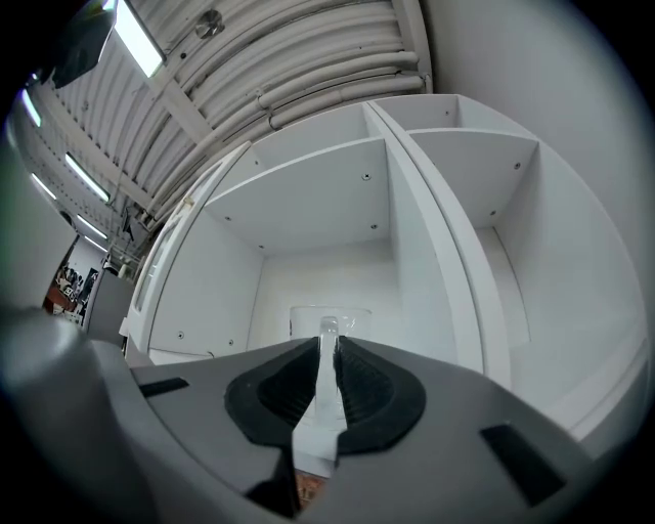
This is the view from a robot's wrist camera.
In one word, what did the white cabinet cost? Unknown
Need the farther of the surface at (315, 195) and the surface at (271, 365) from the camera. the surface at (315, 195)
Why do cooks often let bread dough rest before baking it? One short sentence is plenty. Resting gives the yeast time to make gas, so the dough rises and the bread turns out lighter.
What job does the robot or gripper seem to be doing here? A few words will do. Handling a clear object by a cabinet
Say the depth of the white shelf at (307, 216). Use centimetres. ~31.8 cm
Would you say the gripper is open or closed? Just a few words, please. Looks mostly closed
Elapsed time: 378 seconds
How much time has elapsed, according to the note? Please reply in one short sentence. The elapsed time is 378 seconds.
